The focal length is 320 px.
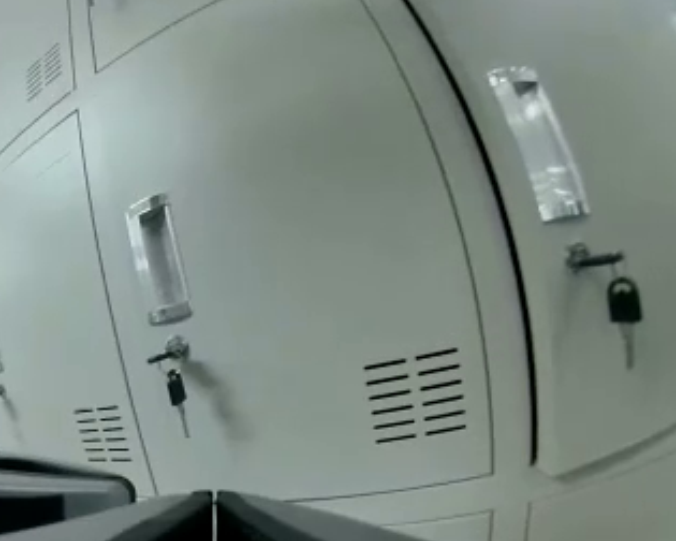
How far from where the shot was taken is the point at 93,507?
0.305 ft

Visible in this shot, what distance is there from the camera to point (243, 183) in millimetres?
246

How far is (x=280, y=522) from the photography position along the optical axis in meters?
0.070

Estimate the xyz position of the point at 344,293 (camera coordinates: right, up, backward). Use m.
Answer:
(0.005, -0.016, -0.237)

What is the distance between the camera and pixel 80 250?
0.249 metres

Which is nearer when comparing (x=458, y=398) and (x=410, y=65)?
(x=458, y=398)

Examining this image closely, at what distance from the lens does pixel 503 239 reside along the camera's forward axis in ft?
0.779

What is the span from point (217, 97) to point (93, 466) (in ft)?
1.263

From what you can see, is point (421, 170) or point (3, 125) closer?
point (421, 170)

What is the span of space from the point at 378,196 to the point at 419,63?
0.375 ft

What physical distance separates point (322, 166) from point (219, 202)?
8.3cm

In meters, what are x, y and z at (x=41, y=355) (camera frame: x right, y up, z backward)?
(-0.311, -0.082, -0.241)

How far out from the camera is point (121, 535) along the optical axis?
49 mm

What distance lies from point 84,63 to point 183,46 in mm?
135

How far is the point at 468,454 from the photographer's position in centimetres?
22.5

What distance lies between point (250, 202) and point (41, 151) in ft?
0.893

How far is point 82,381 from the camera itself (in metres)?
0.237

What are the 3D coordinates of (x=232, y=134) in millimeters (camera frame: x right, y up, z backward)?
(-77, 113, -250)

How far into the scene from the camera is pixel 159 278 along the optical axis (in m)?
0.239

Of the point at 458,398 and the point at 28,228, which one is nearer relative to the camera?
the point at 458,398

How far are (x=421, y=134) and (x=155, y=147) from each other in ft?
0.704
